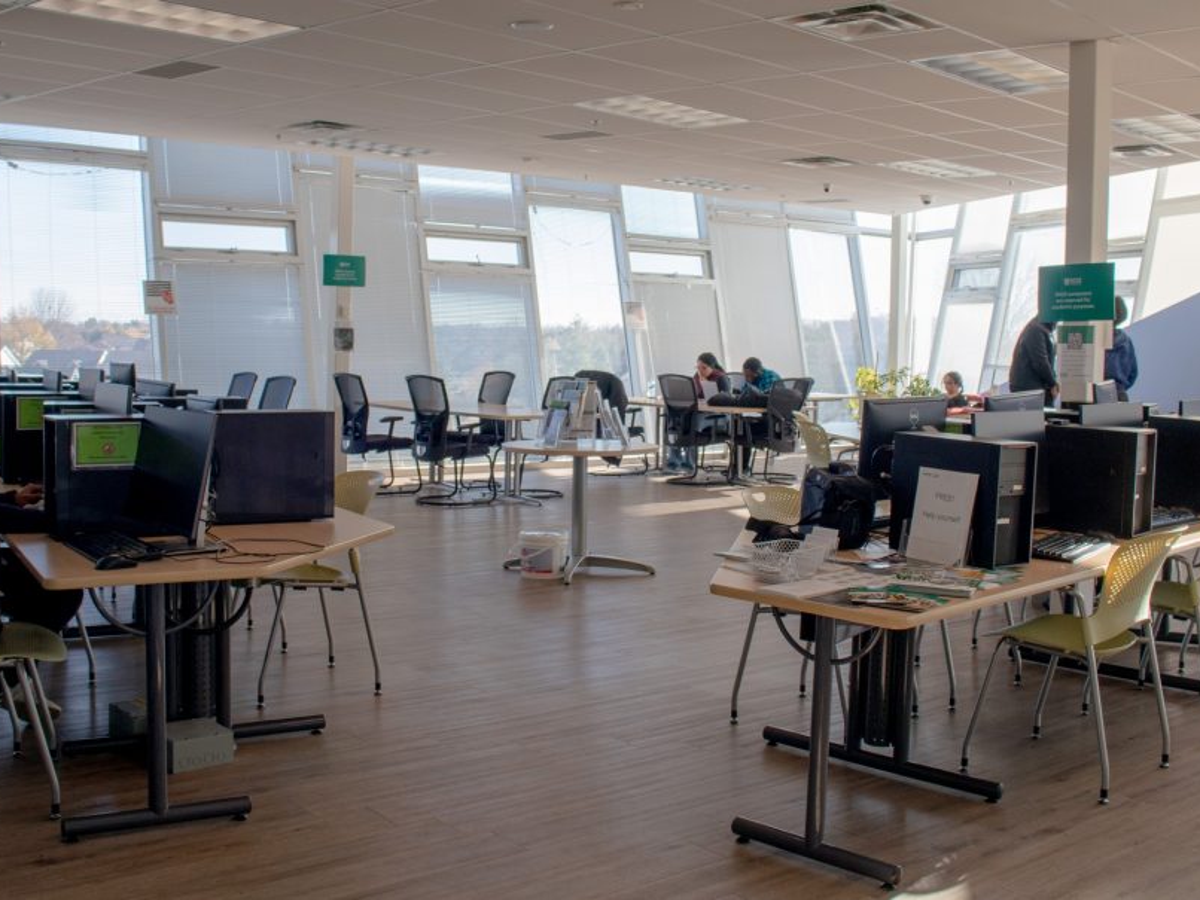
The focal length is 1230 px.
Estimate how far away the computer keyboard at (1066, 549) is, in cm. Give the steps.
Edge pixels: (1034, 541), (1109, 546)
True span ≈ 25.8 cm
Span in pixels = √((1109 - 1034)² + (546 - 541)²) = 75 px
Depth = focal length × true span / span in pixels = 1230 × 25.8 / 75 = 423.1 cm
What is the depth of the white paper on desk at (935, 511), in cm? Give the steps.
Edge pixels: (948, 469), (933, 564)
True span ≈ 30.5 cm
Span in pixels = √((948 - 933)² + (564 - 469)²) = 96 px
Depth = focal length × true span / span in pixels = 1230 × 30.5 / 96 = 390.8 cm
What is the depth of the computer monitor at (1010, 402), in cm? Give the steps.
Edge pixels: (983, 402), (1045, 400)
True span ≈ 24.9 cm
Span in pixels = √((1045 - 983)² + (402 - 400)²) = 62 px
Depth = focal length × true span / span in pixels = 1230 × 24.9 / 62 = 494.0 cm
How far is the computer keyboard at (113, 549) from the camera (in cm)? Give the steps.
Edge pixels: (73, 549), (161, 549)
True span ≈ 26.0 cm
Span in pixels = 161 - 73 = 88 px
Depth = focal length × true span / span in pixels = 1230 × 26.0 / 88 = 363.4 cm
